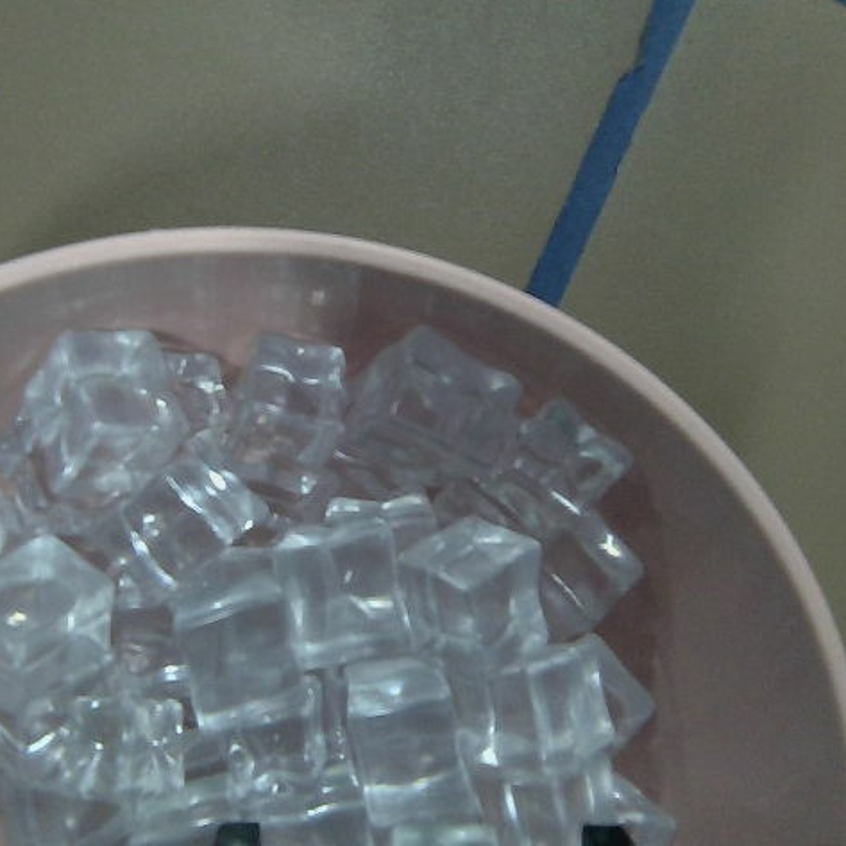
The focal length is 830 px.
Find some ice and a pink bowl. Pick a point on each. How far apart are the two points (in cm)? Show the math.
Ice: at (102, 421), depth ≈ 15.3 cm
Pink bowl: at (750, 752), depth ≈ 15.3 cm
Difference in the image plane ≈ 13.5 cm
Depth difference = 15.3 - 15.3 = 0.0 cm
Straight-line distance = sqrt(difference in the image plane^2 + depth difference^2) = sqrt(13.5^2 + 0.0^2) = 13.5 cm
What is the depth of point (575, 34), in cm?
21.4
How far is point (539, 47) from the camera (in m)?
0.214
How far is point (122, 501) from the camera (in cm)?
16.0
